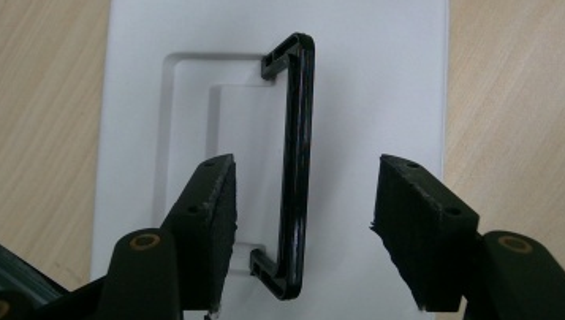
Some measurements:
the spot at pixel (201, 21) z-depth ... 0.176m
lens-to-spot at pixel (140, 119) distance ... 0.177m
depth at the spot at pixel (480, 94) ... 0.189m
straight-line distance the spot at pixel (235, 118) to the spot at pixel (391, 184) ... 0.103m
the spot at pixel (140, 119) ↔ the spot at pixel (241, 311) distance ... 0.111m
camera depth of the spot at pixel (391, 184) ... 0.094m
